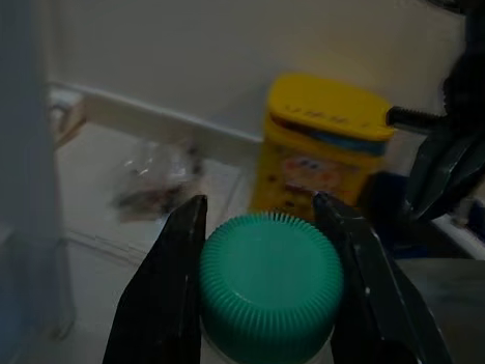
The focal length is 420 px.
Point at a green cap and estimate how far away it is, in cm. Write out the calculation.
Location: (269, 291)
Edges: (201, 294), (342, 294)
Size in the image = 342 − 201 = 141 px
True size ≈ 2.6 cm
Distance = focal length × true size ÷ size in the image = 420 × 2.6 ÷ 141 = 7.7 cm
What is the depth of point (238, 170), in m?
1.007
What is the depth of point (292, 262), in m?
0.077
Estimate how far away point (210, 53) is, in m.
0.904
